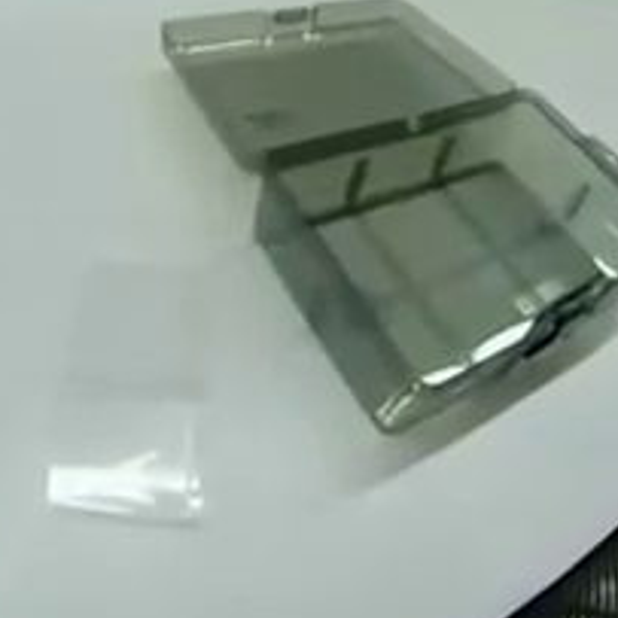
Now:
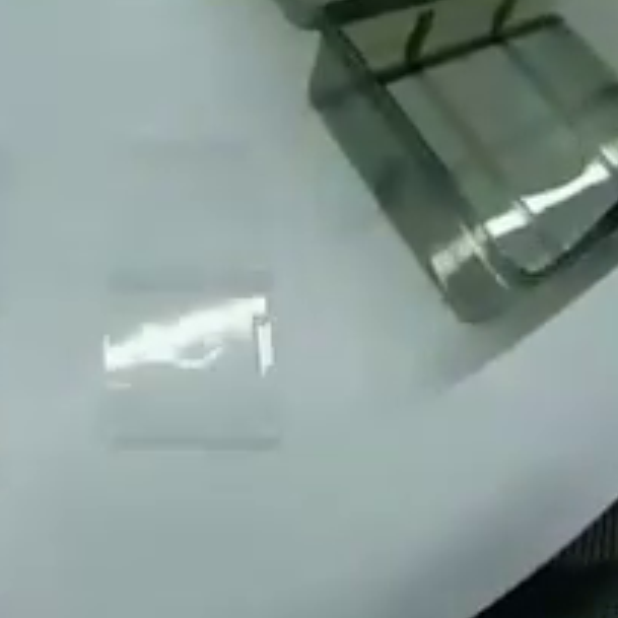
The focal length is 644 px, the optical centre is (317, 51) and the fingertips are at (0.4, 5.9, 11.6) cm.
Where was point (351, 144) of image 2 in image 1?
[289, 277]
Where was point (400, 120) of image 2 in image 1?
[327, 258]
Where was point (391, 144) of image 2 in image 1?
[320, 279]
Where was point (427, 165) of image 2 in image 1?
[349, 300]
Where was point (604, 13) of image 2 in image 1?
[540, 158]
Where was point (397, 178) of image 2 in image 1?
[324, 309]
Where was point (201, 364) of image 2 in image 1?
[138, 465]
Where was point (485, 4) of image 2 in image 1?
[424, 151]
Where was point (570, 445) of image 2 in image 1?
[488, 544]
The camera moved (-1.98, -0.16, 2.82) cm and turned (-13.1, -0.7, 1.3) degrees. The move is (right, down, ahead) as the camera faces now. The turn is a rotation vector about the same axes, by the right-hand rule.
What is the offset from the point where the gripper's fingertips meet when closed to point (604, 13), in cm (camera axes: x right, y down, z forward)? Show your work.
Same point in image 1: (540, 158)
Lens distortion: too large to triangulate
Depth ≈ 29.0 cm
Right of the camera ≈ 13.9 cm
Down from the camera ≈ -1.8 cm
Offset = (right, down, depth) − fingertips = (13.9, -1.8, 29.0) − (0.4, 5.9, 11.6) = (13.5, -7.7, 17.4) cm
If I closed now, would that point be between the fingertips? no
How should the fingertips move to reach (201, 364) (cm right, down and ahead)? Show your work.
Same point in image 1: (138, 465)
Lens distortion: too large to triangulate
Depth ≈ 17.2 cm
Right of the camera ≈ -3.4 cm
Down from the camera ≈ 9.3 cm
Offset = (right, down, depth) − fingertips = (-3.4, 9.3, 17.2) − (0.4, 5.9, 11.6) = (-3.8, 3.4, 5.6) cm
If I closed now, would that point be between the fingertips? no
